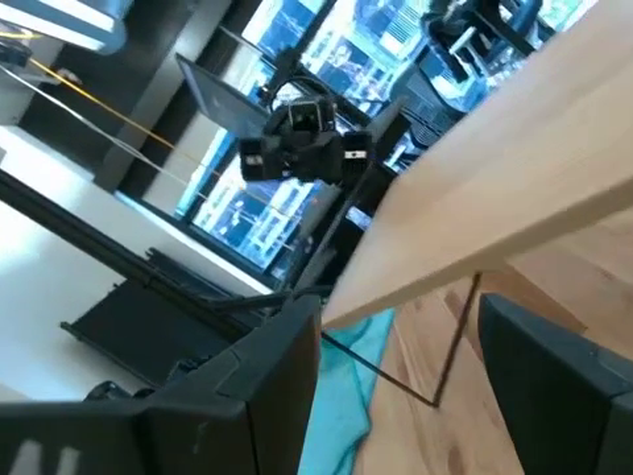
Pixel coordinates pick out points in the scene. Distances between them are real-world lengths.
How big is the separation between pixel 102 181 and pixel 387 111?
396.1 centimetres

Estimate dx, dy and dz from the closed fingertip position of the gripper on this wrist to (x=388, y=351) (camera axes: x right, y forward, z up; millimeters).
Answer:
(82, 499, -144)

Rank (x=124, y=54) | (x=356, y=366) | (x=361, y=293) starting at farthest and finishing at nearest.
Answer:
(x=124, y=54), (x=356, y=366), (x=361, y=293)

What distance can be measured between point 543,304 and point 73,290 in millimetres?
4346

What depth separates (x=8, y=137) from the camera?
14.386 ft

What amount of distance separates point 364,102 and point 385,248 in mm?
4023

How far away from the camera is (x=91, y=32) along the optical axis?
2513 millimetres

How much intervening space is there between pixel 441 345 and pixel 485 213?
0.307m

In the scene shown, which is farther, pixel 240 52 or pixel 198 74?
pixel 240 52

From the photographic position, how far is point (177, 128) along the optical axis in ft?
14.243

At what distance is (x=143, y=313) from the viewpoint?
3.839m

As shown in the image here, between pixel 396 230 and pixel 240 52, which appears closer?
pixel 396 230

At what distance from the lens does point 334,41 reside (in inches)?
157.58

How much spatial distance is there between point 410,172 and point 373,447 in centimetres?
31.1

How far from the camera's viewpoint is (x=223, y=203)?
4.564 m

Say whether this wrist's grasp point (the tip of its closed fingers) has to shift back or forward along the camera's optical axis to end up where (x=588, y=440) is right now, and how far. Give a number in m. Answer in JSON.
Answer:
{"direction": "back", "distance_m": 0.048}

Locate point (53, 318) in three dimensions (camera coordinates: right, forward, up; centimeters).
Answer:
(-213.5, 372.6, -66.5)

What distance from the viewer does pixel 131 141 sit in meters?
4.287

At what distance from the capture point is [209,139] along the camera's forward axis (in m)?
4.354

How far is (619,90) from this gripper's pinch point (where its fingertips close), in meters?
0.148

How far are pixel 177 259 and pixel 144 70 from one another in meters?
1.785

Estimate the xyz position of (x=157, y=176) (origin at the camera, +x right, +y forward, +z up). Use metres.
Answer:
(-1.581, 4.504, 0.616)

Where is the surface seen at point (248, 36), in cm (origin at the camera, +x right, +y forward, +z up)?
(-61.4, 403.7, 185.2)

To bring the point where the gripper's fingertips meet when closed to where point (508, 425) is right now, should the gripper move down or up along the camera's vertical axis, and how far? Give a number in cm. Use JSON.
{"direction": "down", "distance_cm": 2.1}

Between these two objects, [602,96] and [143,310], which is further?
[143,310]

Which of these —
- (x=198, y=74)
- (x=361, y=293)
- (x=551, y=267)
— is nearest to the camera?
(x=361, y=293)

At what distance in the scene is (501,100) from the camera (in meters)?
0.313
